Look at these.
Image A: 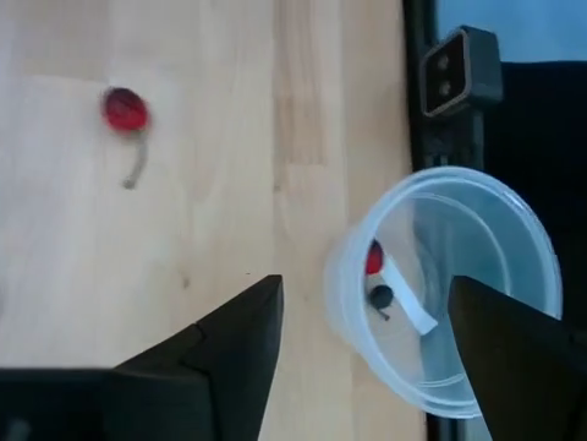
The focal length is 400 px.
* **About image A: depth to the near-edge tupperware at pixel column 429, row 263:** 257mm
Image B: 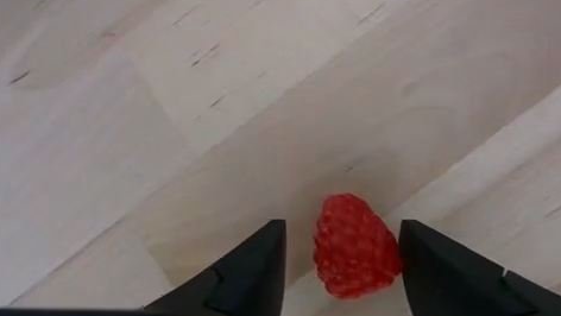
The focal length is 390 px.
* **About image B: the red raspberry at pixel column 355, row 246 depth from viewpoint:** 94mm
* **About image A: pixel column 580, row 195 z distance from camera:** 515mm
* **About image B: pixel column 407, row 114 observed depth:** 105mm
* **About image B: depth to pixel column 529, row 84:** 103mm
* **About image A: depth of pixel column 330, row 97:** 257mm
